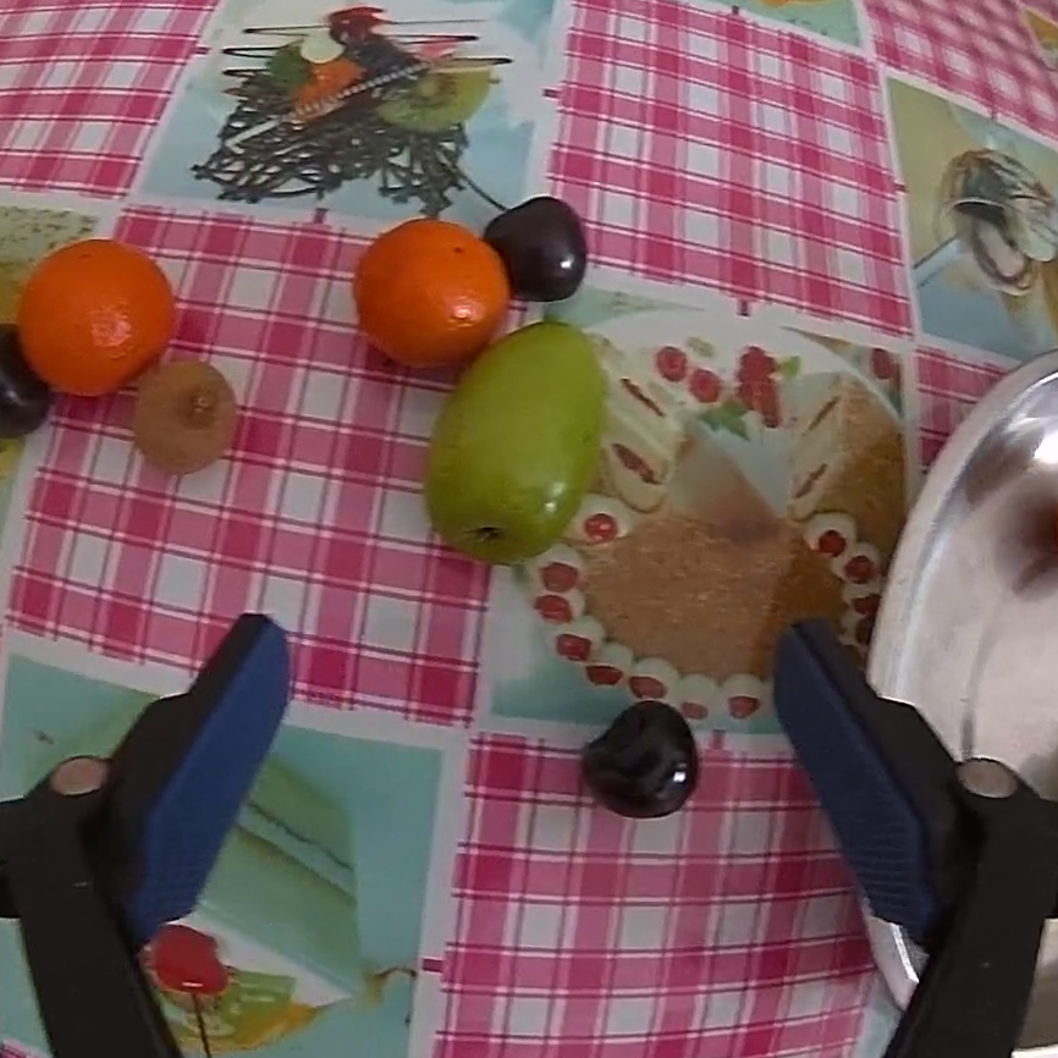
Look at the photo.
Which way do you tap the brown fruit at (182, 415), left or right in this view, to open the gap between it and the green mango-like fruit at (514, 444)? -> left
Splitting the picture with one vertical line so the brown fruit at (182, 415) and the green mango-like fruit at (514, 444) land on different sides, which side gets the green mango-like fruit at (514, 444): left or right? -> right
